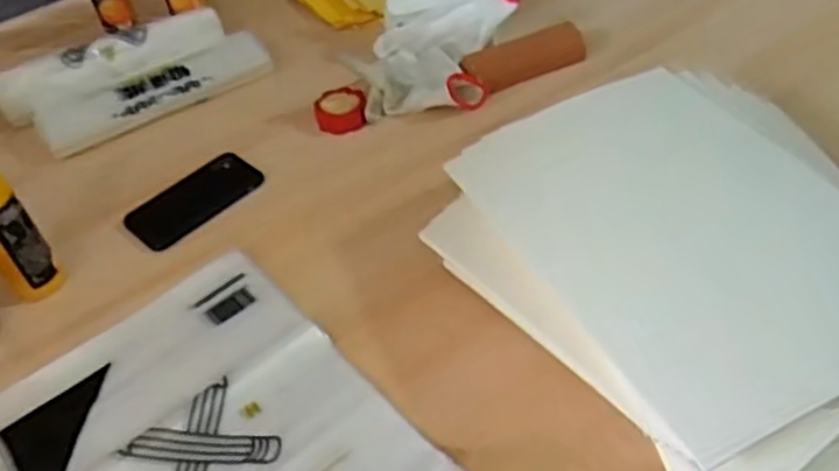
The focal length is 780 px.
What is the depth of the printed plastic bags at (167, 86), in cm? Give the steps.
Edge pixels: (39, 135), (268, 51)
Physical span parallel to the image plane ≈ 31.1 cm
Span in pixels = sqrt((268 - 39)^2 + (135 - 51)^2) = 244 px
Depth = focal length * physical span / span in pixels = 780 * 31.1 / 244 = 99.4 cm
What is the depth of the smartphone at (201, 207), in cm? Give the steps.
Edge pixels: (137, 238), (252, 164)
Physical span parallel to the image plane ≈ 15.4 cm
Span in pixels = sqrt((252 - 137)^2 + (238 - 164)^2) = 137 px
Depth = focal length * physical span / span in pixels = 780 * 15.4 / 137 = 87.7 cm
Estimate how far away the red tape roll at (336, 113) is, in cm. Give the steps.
Edge pixels: (313, 109), (365, 109)
Physical span parallel to the image plane ≈ 6.3 cm
Span in pixels = 365 - 313 = 52 px
Depth = focal length * physical span / span in pixels = 780 * 6.3 / 52 = 94.5 cm
